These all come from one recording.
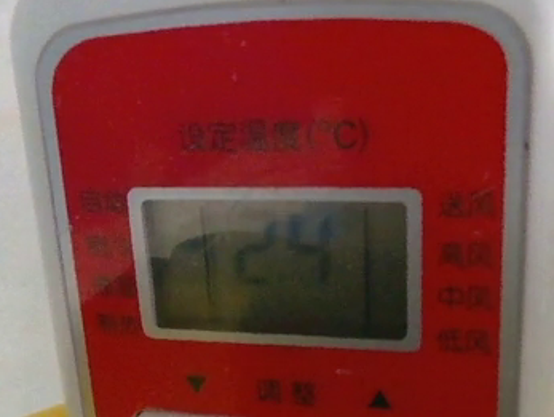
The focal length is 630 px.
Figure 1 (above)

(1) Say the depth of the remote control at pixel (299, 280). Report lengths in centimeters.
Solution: approx. 5.7cm
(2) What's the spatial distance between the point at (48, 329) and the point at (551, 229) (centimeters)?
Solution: approx. 12.8cm
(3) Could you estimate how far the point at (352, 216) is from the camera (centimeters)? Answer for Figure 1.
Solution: approx. 5.4cm
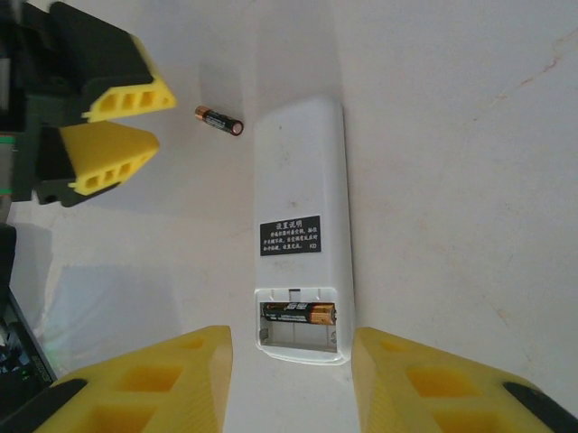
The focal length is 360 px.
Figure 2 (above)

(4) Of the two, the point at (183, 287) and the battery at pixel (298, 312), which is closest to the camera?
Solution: the battery at pixel (298, 312)
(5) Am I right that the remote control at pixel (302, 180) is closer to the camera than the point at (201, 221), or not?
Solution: yes
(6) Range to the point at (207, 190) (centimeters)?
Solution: approx. 24.5cm
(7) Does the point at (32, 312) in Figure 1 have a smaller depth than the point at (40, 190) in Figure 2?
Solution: yes
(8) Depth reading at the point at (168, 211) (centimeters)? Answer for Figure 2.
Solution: approx. 26.9cm
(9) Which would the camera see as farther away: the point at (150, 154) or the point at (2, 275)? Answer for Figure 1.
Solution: the point at (2, 275)
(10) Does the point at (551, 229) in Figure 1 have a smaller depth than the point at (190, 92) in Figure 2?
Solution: yes
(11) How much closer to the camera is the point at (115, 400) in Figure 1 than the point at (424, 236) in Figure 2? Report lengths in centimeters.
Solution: 9.0cm
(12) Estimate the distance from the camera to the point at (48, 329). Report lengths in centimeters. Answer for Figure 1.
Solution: approx. 15.0cm
